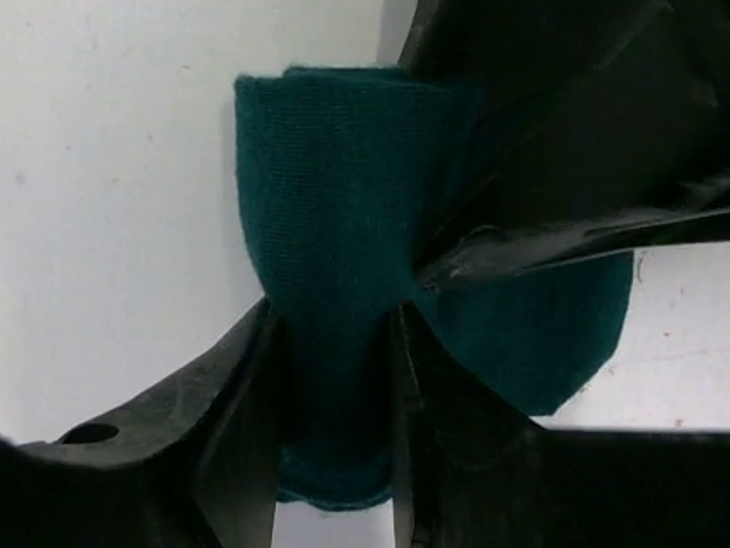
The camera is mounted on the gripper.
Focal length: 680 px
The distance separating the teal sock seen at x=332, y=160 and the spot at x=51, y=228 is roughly 0.081 m.
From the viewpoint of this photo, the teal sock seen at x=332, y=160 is 0.116 m away.
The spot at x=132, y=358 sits 0.171 m from the camera.
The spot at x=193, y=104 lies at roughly 0.154 m from the camera.
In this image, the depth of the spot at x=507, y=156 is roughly 0.104 m.
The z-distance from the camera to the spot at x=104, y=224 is 0.160 m.
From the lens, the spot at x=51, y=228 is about 0.159 m away.
